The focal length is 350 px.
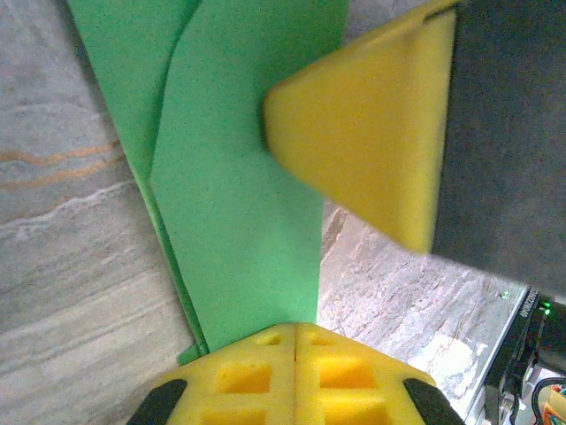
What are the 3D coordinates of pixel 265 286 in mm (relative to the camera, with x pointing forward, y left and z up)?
(84, 5, -18)

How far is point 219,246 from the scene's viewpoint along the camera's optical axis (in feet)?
0.239

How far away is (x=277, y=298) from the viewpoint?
8.8cm

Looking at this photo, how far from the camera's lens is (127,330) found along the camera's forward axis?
0.064 metres

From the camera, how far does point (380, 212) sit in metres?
0.059

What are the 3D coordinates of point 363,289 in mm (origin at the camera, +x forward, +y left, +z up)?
(119, -26, -26)

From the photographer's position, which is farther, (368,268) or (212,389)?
(368,268)

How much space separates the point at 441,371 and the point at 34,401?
0.640 feet

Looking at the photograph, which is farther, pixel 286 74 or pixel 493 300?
pixel 493 300

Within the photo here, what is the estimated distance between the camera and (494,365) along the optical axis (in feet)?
0.915

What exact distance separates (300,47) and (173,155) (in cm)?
3.9

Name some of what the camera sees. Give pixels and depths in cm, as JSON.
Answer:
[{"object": "paper", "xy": [239, 204], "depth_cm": 7.5}]

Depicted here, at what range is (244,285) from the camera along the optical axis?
79 mm

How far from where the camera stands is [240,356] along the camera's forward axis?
0.073 metres

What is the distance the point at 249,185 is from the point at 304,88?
0.024 metres

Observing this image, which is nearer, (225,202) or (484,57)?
(484,57)

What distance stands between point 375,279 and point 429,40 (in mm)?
93

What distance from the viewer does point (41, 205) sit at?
51mm
